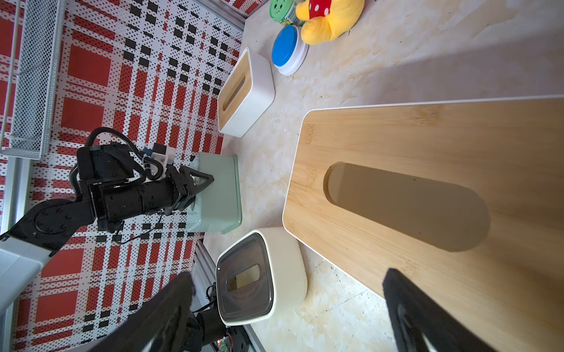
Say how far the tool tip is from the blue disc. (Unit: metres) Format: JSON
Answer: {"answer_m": 0.409}
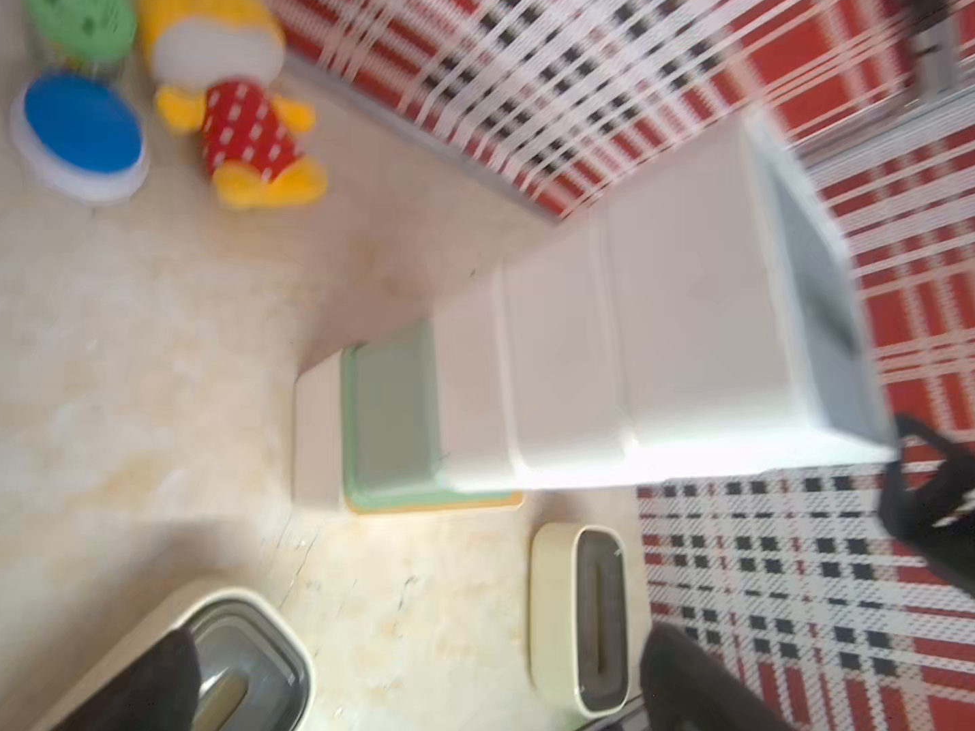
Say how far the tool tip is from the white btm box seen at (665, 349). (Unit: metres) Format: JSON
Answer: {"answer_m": 0.144}
